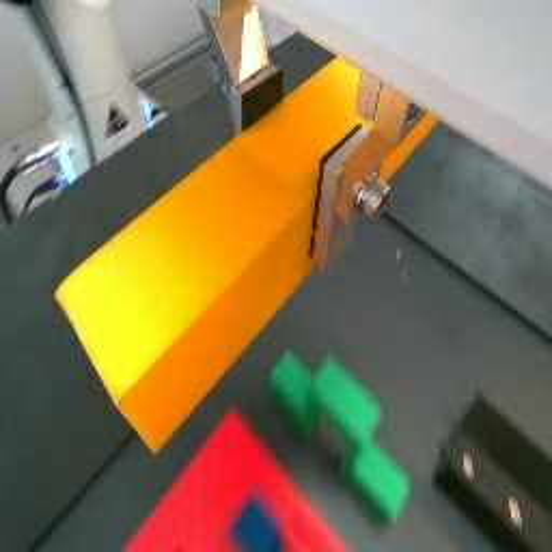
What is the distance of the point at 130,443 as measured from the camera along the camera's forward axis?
387mm

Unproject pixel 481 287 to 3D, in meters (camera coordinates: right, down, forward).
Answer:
(0.312, 0.010, 0.492)

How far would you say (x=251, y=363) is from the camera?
436 mm

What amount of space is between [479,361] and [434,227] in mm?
166

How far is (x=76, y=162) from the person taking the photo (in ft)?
1.603

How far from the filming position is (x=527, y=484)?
361 mm

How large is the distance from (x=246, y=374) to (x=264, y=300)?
306 millimetres

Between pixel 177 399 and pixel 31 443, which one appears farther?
pixel 31 443

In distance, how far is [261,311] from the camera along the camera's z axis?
139 mm

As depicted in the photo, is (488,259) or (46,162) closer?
(488,259)

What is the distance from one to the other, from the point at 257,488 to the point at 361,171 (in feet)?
0.884

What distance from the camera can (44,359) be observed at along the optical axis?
0.334 m

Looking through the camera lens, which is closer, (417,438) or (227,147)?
(227,147)

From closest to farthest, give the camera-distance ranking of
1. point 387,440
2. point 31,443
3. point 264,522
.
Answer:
point 264,522
point 31,443
point 387,440

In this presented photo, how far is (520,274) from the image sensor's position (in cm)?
47.0

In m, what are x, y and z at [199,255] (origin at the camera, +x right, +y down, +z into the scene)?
(-0.024, -0.006, 0.116)

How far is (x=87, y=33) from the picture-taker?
40.5cm

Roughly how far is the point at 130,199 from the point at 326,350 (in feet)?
0.909

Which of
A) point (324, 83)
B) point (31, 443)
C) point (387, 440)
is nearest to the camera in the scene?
point (324, 83)

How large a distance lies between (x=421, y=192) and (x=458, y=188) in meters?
0.052

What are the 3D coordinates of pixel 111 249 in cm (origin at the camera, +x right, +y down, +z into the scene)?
(-5.4, -0.8, 11.5)

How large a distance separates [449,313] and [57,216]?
1.619ft

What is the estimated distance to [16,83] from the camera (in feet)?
2.006
